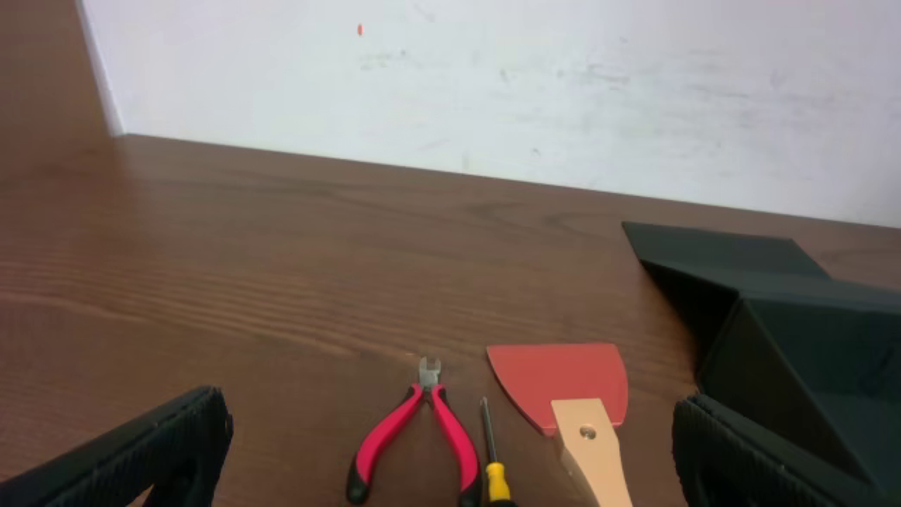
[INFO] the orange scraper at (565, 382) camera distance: 30.8 cm
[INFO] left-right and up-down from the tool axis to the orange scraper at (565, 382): right 7.5 cm, then down 14.1 cm
